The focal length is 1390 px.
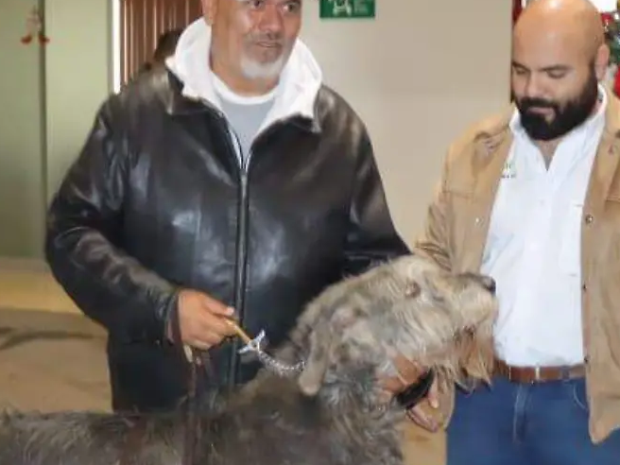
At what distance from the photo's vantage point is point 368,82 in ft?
36.7

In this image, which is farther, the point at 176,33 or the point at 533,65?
the point at 176,33

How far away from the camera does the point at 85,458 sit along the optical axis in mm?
2765

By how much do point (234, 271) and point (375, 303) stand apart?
1.59 feet

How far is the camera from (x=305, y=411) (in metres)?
2.68

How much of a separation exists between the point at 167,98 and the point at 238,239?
0.34m

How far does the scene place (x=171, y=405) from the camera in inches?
123

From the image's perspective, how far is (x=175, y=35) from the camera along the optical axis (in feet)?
21.2

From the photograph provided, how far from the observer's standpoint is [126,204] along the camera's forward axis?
308cm

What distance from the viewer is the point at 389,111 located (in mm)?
11176

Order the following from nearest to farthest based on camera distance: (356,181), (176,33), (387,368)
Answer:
1. (387,368)
2. (356,181)
3. (176,33)

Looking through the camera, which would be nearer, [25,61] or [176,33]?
[176,33]

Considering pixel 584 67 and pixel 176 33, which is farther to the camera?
pixel 176 33

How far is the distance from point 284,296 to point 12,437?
0.66 meters

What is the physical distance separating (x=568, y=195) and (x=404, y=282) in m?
0.54

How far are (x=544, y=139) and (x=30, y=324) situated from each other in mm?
7640

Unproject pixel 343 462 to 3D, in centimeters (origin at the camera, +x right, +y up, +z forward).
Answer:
(7, -45, 267)

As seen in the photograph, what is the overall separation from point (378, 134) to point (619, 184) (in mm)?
8280

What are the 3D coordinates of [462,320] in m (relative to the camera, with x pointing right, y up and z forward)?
(0.30, -0.17, 2.69)

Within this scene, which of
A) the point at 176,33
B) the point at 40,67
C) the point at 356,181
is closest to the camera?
the point at 356,181

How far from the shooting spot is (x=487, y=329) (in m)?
2.87

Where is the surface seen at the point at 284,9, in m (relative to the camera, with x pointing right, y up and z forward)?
(-0.05, 0.47, 2.99)

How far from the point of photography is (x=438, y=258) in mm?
3207
